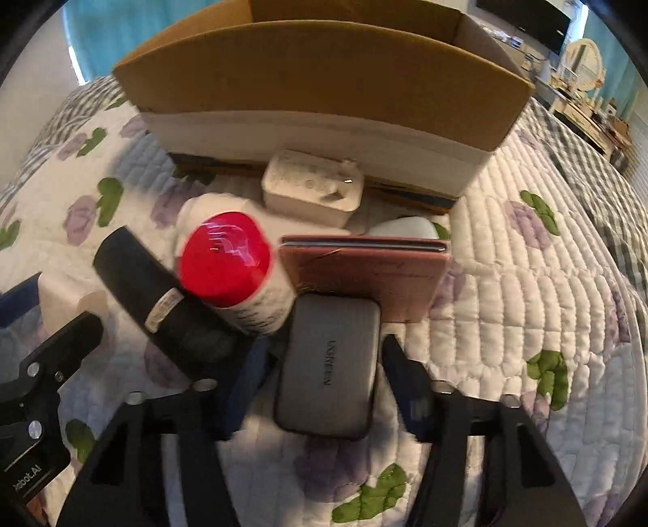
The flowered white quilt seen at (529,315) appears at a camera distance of 11 cm.
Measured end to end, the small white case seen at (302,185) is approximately 5 cm.
